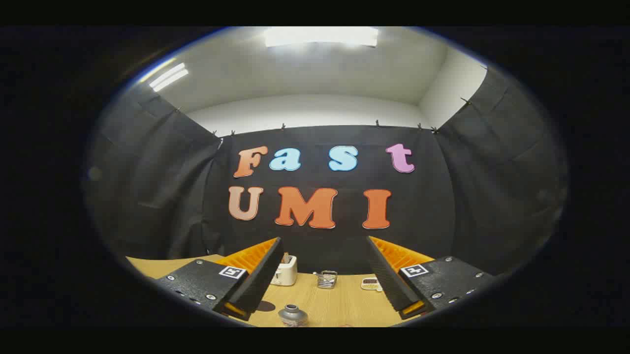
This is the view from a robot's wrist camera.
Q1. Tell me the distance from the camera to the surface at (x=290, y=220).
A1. About 95.6 cm

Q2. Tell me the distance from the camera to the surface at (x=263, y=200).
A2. About 102.1 cm

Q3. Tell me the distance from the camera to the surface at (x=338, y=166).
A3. About 101.2 cm

